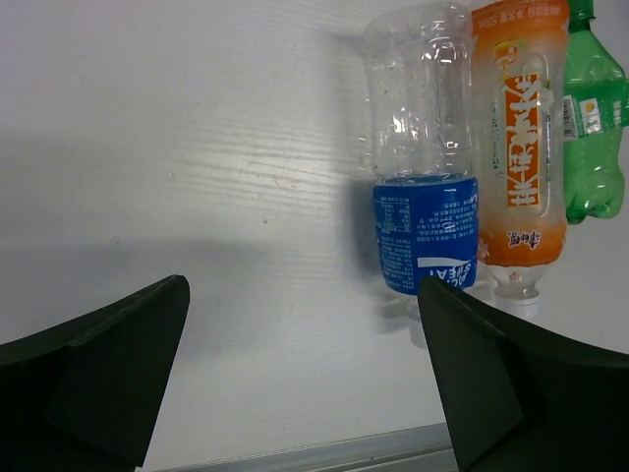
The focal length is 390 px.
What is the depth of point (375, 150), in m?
0.260
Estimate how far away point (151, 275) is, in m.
0.218
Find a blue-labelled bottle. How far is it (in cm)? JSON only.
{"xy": [418, 46], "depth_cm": 26.0}
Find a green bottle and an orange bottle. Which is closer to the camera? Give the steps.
Green bottle: at (597, 90), depth ≈ 26.0 cm
Orange bottle: at (521, 34), depth ≈ 22.5 cm
Comparison: 22.5 < 26.0
Closer to the camera: orange bottle
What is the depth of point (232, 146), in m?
0.224
